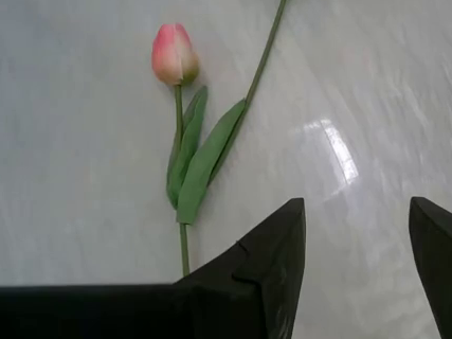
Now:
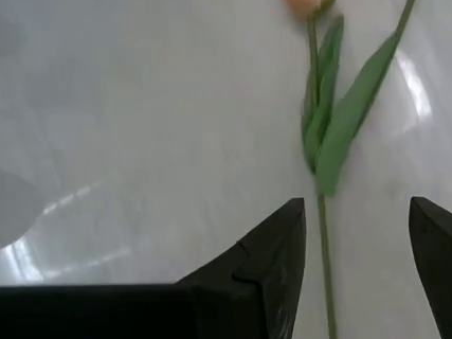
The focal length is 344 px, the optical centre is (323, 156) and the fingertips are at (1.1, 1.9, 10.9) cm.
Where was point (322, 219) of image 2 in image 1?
[183, 245]
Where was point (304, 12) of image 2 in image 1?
[170, 83]
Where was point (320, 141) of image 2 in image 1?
[181, 180]
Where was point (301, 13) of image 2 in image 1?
[167, 83]
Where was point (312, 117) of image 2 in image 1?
[176, 160]
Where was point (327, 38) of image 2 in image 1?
[192, 103]
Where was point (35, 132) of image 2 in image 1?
out of view
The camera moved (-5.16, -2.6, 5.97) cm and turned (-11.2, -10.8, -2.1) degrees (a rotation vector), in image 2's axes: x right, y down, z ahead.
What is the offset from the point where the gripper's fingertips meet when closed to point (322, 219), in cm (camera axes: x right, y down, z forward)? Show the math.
Same point in image 1: (183, 245)
Lens distortion: small
Corrected for the turn = (183, 245) rotated by (11.2, 10.8, 2.1) degrees = (255, 169)
Parallax in x = 255 - 322 = -67 px
Pixels from centre = 255 - 323 = -68 px
Depth = (focal length × move right - pixels from centre × move ahead) / parallax = (344 × (-5.16) - (-68) × 5.97) / (-67) = (-1775.04 - (-405.96)) / (-67) = -1369.08 / (-67) = 20.4 cm
Right of the camera = (x - centre x) × depth / focal length = (322 - 323) × 20.4 / 344 = -0.1 cm
Down from the camera = (y - centre y) × depth / focal length = (219 - 156) × 20.4 / 344 = 3.7 cm
Offset = (right, down, depth) - fingertips = (-0.1, 3.7, 20.4) - (1.1, 1.9, 10.9) = (-1.2, 1.8, 9.5) cm
Is that point where the fingertips would close? no
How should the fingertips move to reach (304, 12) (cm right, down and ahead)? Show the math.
Same point in image 1: (170, 83)
Lens distortion: small
Corrected for the turn = (170, 83) rotated by (11.2, 10.8, 2.1) degrees = (240, 11)
Parallax in x = 240 - 304 = -64 px
Pixels from centre = 240 - 323 = -83 px
Depth = (focal length × move right - pixels from centre × move ahead) / parallax = (344 × (-5.16) - (-83) × 5.97) / (-64) = (-1775.04 - (-495.51)) / (-64) = -1279.53 / (-64) = 20.0 cm
Right of the camera = (x - centre x) × depth / focal length = (304 - 323) × 20.0 / 344 = -1.1 cm
Down from the camera = (y - centre y) × depth / focal length = (12 - 156) × 20.0 / 344 = -8.4 cm
Offset = (right, down, depth) - fingertips = (-1.1, -8.4, 20.0) - (1.1, 1.9, 10.9) = (-2.2, -10.3, 9.1) cm
Is that point where the fingertips would close? no
